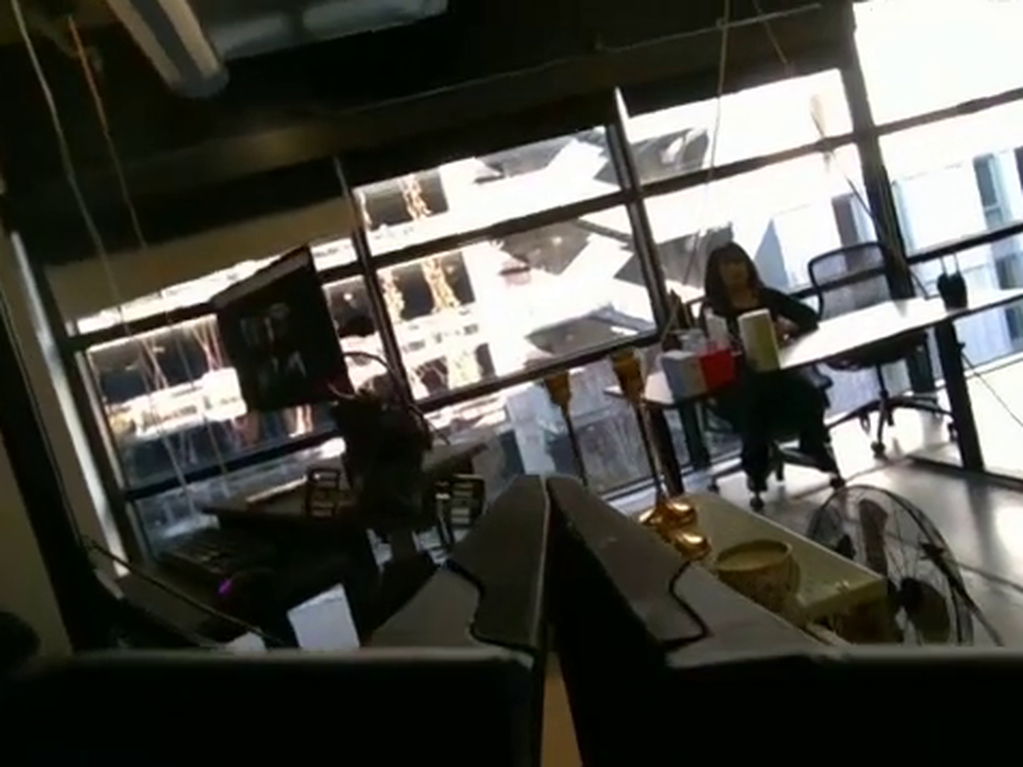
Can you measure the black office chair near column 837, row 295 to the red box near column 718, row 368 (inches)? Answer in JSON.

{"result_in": 90.9}

